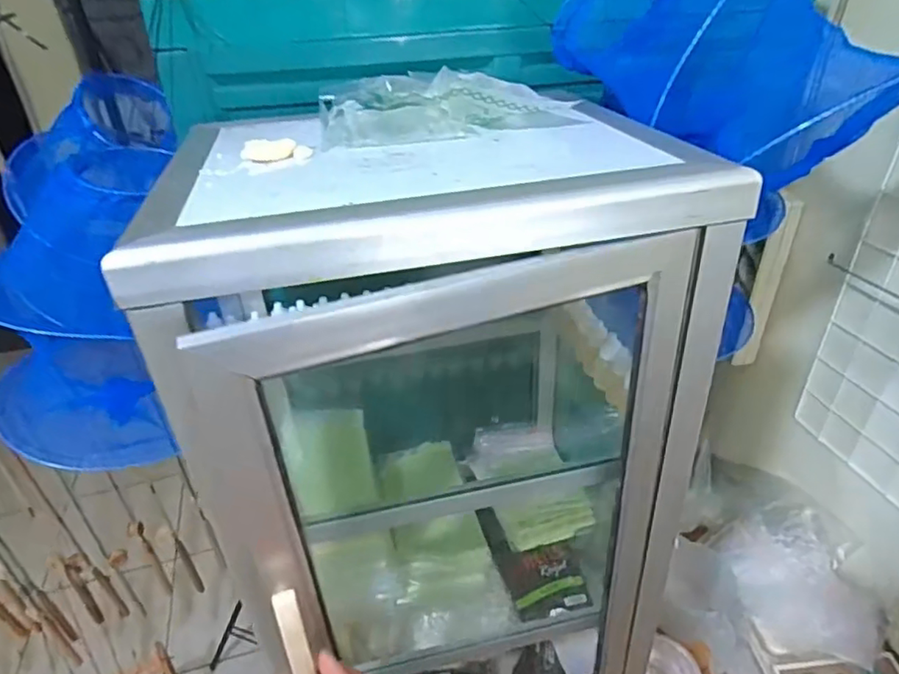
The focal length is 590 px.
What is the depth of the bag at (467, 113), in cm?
48.0
